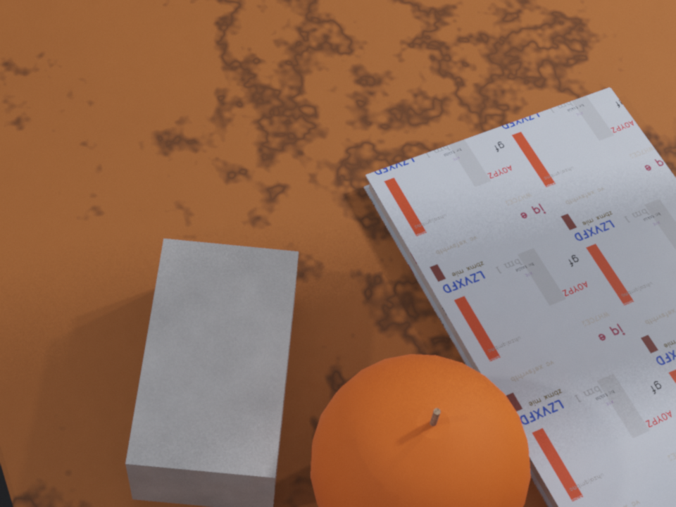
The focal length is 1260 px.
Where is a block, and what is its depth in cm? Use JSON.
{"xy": [213, 376], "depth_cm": 49.7}
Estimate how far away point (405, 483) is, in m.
0.444
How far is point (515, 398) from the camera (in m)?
0.532
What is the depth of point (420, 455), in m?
0.445
